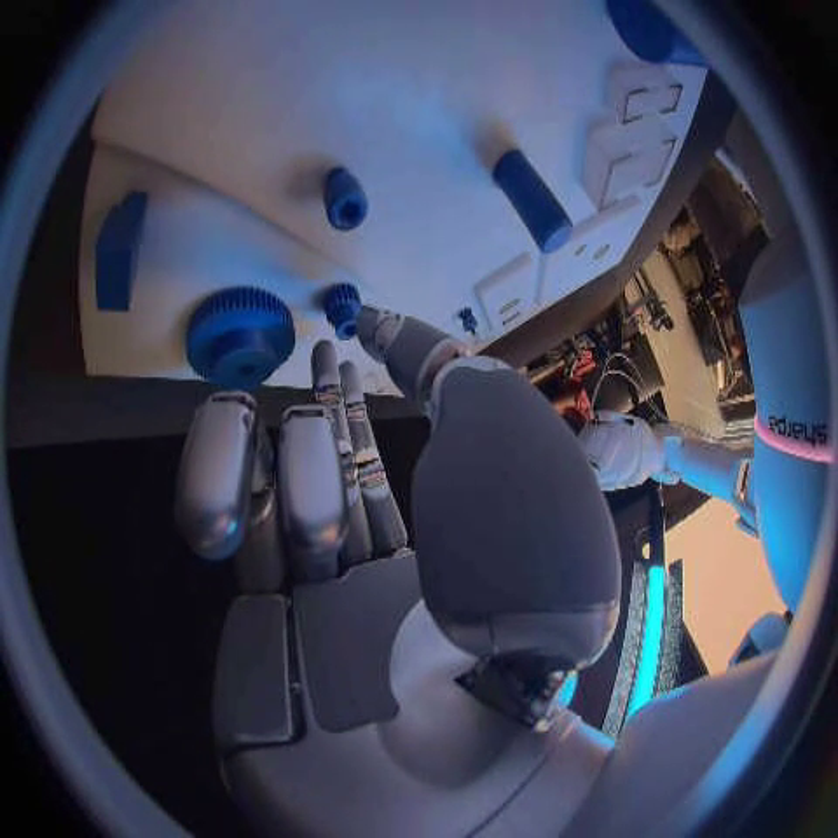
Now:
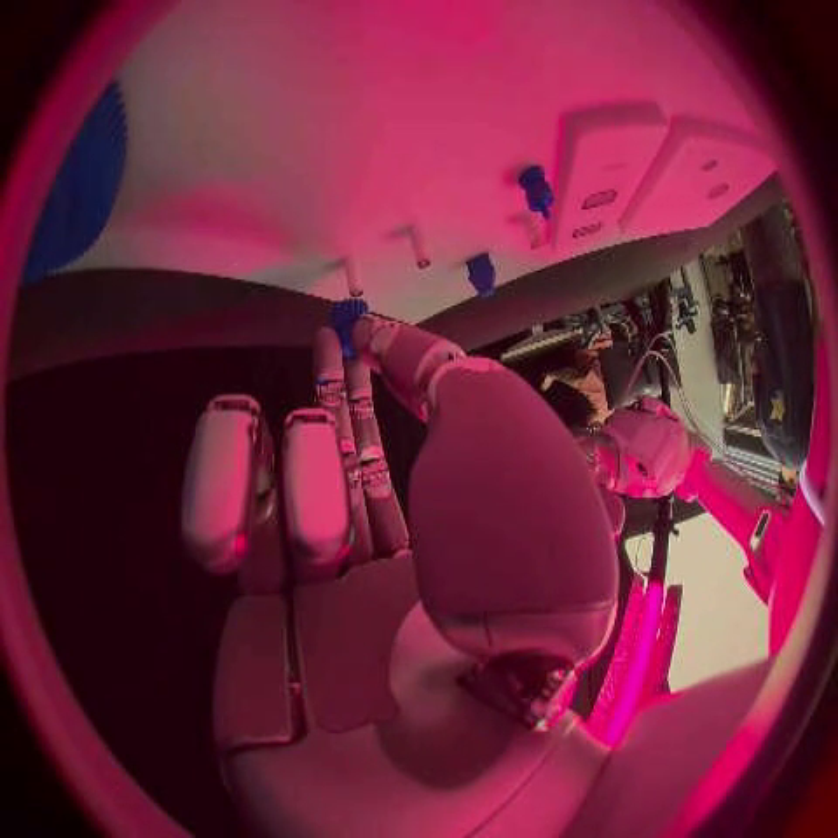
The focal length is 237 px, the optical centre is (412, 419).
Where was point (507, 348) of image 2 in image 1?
hidden
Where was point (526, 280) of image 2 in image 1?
[485, 351]
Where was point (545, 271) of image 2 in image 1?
[498, 342]
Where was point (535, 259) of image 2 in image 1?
[485, 340]
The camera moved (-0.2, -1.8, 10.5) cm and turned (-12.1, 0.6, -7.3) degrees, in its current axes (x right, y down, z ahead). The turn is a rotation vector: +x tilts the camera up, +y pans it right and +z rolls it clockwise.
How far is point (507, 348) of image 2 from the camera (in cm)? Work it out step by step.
In image 1: hidden, so can't triangulate
Depth by eye ≈ 151.4 cm
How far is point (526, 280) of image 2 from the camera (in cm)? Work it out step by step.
In image 1: (485, 351)
Lens distortion: too large to triangulate
Depth by eye ≈ 23.5 cm
